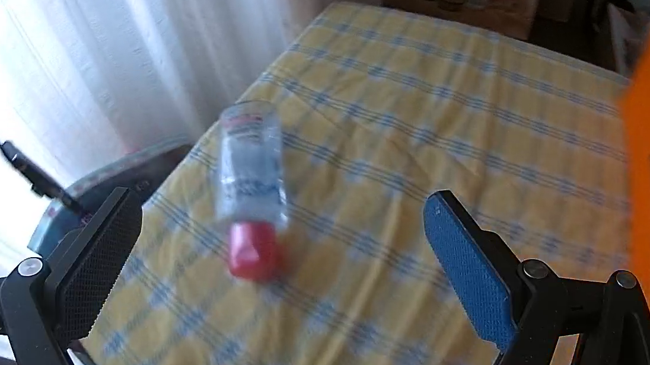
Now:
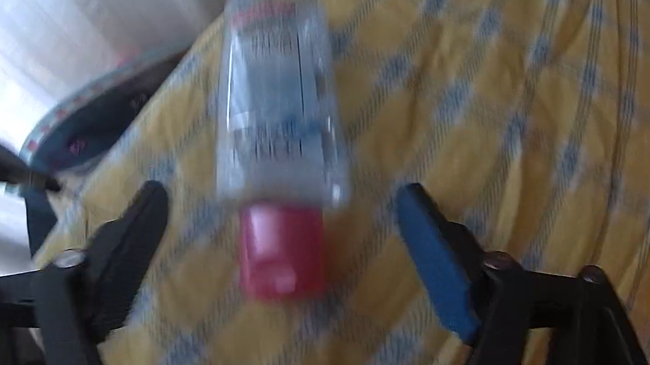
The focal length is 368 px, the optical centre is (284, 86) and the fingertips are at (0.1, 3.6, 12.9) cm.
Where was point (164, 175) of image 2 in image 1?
[181, 217]
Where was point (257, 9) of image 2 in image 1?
[240, 119]
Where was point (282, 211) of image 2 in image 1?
[253, 226]
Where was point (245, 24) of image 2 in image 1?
[232, 128]
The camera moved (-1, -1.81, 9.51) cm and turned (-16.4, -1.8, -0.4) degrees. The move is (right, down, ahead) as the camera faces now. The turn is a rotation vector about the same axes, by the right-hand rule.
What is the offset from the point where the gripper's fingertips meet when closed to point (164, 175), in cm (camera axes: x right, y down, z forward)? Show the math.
Same point in image 1: (181, 217)
Lens distortion: too large to triangulate
Depth by eye ≈ 13.7 cm
Right of the camera ≈ -4.7 cm
Down from the camera ≈ 3.5 cm
From the fingertips = (right, down, depth) − fingertips = (-4.7, 3.5, 13.7) − (0.1, 3.6, 12.9) = (-4.8, -0.1, 0.8) cm
Between the fingers? maybe
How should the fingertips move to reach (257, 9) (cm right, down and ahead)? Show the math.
Same point in image 1: (240, 119)
Lens distortion: small
Corrected for the turn = (240, 119) rotated by (16.4, 1.8, 0.4) degrees = (251, 12)
Parallax in x = 251 − 257 = -6 px, too small to triangulate
Depth by eye ≈ 13.9 cm
Right of the camera = (x − centre x) × depth ÷ focal length = (257 − 284) × 13.9 ÷ 368 = -1.0 cm
Down from the camera = (y − centre y) × depth ÷ focal length = (9 − 86) × 13.9 ÷ 368 = -2.9 cm
From the fingertips = (right, down, depth) − fingertips = (-1.0, -2.9, 13.9) − (0.1, 3.6, 12.9) = (-1.1, -6.5, 1.0) cm
Between the fingers? no
